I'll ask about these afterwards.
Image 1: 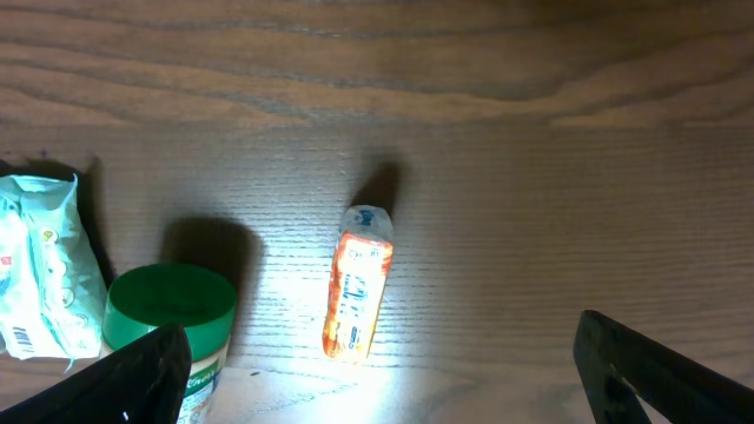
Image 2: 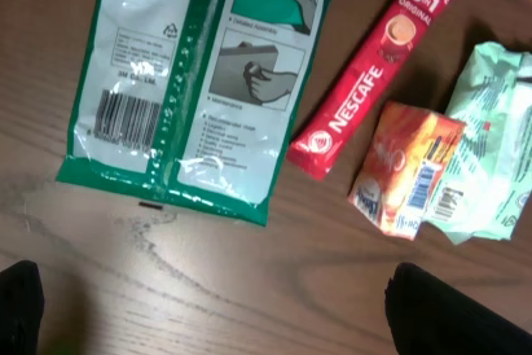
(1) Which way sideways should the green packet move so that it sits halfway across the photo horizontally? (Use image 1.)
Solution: right
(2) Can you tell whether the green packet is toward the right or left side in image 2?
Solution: right
